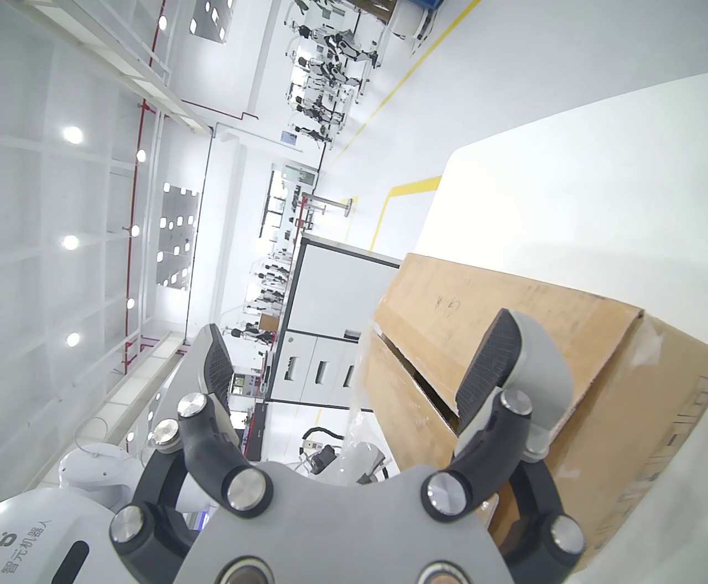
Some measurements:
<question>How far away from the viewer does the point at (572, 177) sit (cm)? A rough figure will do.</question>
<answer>Roughly 36 centimetres.</answer>
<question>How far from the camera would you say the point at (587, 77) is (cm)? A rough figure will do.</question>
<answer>Roughly 105 centimetres.</answer>
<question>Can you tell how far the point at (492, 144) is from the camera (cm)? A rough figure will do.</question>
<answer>Roughly 54 centimetres.</answer>
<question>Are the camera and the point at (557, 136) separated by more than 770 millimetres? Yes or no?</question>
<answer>No.</answer>
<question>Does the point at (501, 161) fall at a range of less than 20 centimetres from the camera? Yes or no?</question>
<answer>No.</answer>
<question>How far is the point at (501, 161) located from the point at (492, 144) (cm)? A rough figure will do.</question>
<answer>Roughly 7 centimetres.</answer>
